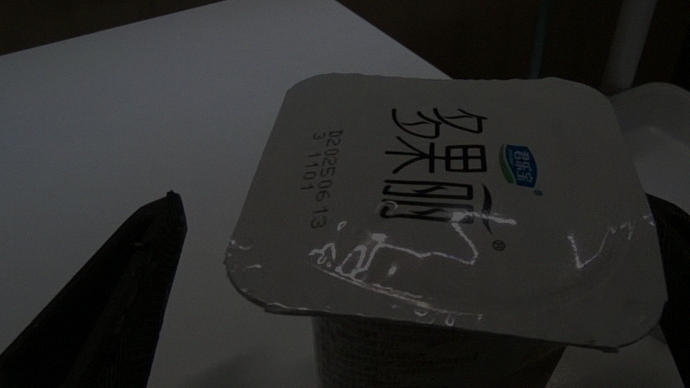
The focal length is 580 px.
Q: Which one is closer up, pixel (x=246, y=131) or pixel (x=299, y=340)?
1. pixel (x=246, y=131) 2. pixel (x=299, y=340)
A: 2
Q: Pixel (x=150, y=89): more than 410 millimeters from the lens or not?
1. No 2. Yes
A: 1
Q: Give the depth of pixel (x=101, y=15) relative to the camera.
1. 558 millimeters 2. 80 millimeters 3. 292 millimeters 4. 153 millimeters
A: 1
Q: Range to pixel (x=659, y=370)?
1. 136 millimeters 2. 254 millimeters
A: 1
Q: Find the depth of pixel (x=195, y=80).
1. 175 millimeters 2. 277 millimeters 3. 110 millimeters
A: 2
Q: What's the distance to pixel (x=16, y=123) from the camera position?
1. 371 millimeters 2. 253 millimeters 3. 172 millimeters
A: 2
